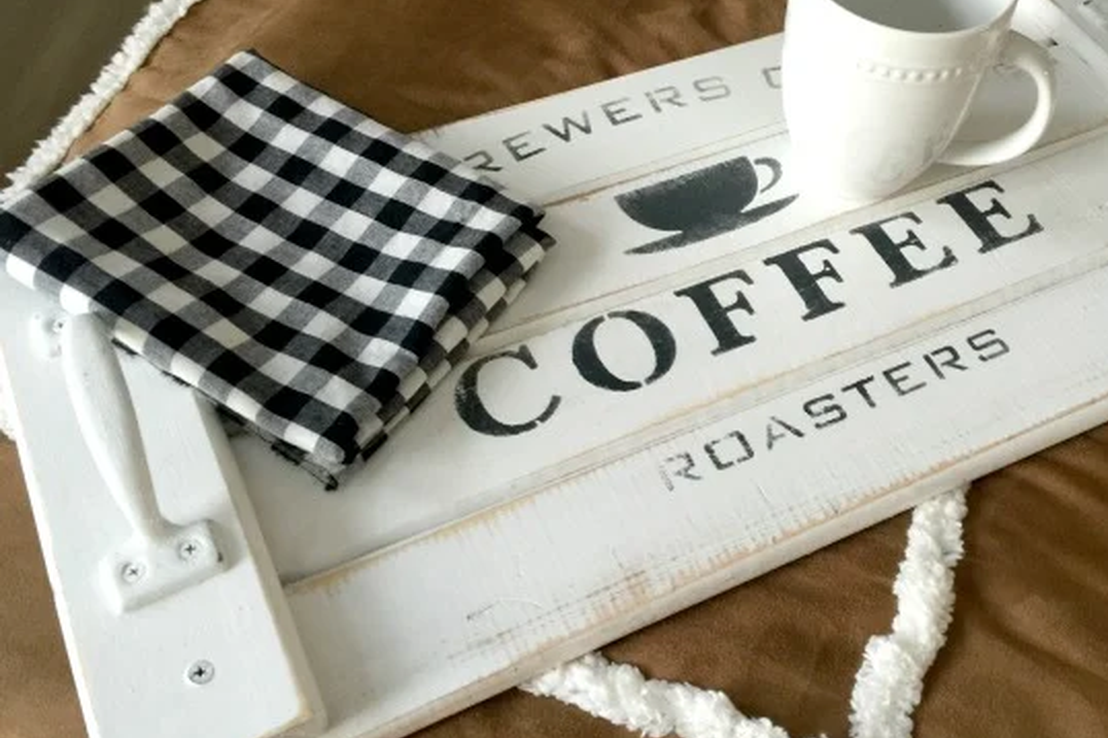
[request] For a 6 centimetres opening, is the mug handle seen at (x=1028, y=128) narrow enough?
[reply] yes
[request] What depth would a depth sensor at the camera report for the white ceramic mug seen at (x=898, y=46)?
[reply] approx. 65.0 centimetres
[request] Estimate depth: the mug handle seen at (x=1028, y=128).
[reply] approx. 71.1 centimetres
